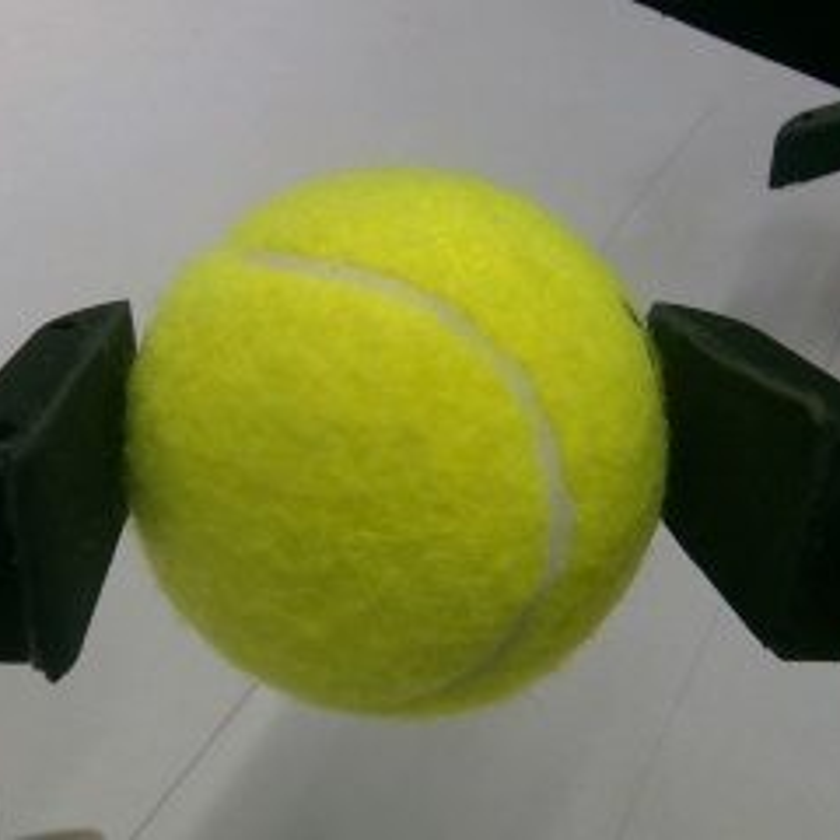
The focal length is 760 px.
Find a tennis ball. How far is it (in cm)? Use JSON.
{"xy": [397, 411], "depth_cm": 7.9}
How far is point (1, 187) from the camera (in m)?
0.274
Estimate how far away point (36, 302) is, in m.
0.246
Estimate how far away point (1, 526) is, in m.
0.076
